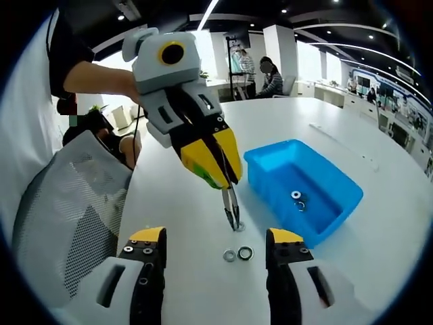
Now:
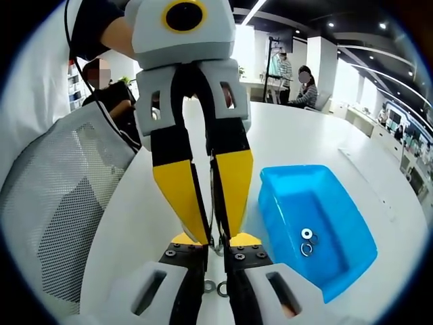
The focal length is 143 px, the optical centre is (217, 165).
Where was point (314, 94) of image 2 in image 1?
[280, 81]
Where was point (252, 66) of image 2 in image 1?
[214, 68]
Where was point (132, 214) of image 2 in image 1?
[148, 219]
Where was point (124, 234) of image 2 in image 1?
hidden
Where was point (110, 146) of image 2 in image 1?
[109, 169]
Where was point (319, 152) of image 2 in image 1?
[293, 130]
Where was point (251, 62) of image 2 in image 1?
[213, 65]
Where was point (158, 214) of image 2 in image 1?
[171, 212]
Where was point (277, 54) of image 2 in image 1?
[236, 52]
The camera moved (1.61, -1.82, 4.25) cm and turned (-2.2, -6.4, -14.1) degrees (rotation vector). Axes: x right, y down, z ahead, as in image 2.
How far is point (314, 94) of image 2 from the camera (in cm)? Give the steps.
In image 1: (280, 81)
Lens distortion: too large to triangulate
Depth by eye: about 150.4 cm
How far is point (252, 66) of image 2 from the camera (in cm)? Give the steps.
In image 1: (214, 68)
Lens distortion: too large to triangulate
Depth by eye: about 307.6 cm
